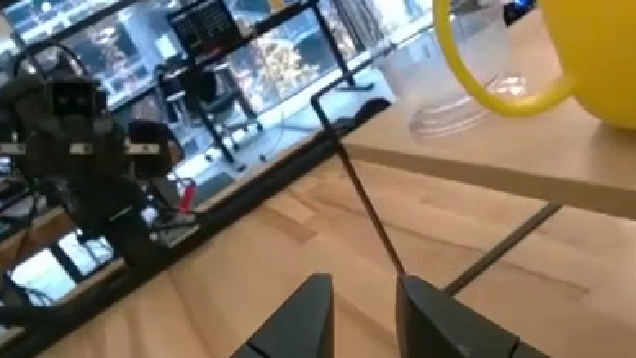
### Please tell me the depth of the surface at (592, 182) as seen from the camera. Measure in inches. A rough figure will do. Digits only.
7

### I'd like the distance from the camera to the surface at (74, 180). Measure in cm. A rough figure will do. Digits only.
57

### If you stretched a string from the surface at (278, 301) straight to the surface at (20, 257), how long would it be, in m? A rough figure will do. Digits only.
1.43

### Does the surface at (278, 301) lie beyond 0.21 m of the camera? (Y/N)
Y

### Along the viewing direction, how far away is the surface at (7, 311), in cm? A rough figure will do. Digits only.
67

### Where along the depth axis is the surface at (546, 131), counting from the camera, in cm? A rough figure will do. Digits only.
22

